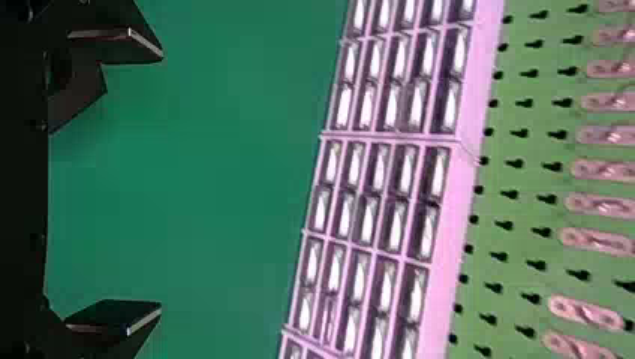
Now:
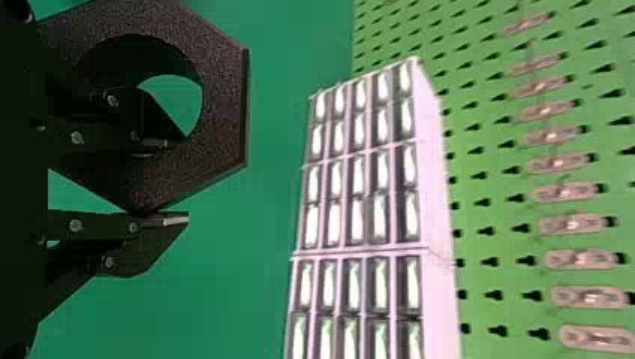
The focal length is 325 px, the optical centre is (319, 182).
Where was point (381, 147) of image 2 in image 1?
[431, 28]
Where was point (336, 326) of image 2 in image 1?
[357, 203]
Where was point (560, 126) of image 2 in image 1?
out of view
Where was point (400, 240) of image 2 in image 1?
[434, 130]
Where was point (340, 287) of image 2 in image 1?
[366, 169]
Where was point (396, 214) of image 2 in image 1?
[434, 104]
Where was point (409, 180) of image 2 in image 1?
[456, 68]
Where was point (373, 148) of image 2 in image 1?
[423, 29]
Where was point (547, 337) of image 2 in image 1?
[549, 235]
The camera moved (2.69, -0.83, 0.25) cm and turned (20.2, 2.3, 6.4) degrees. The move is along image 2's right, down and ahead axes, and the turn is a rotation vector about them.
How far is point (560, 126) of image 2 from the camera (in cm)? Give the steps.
Match in image 1: out of view, so can't triangulate
Depth ~ 51.5 cm
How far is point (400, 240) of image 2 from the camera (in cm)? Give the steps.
Match in image 1: (434, 130)
Lens distortion: small
With the camera's turn undone = (434, 130) rotated by (-20.2, -2.3, -6.4) degrees = (419, 234)
Parallax in x = 419 - 400 = 19 px
Pixels from centre = 419 - 319 = 100 px
Depth = (focal length * move right - pixels from centre * move ahead) / parallax = (325 * 2.69 - 100 * 0.25) / 19 = (874.25 - 25) / 19 = 849.25 / 19 = 44.7 cm
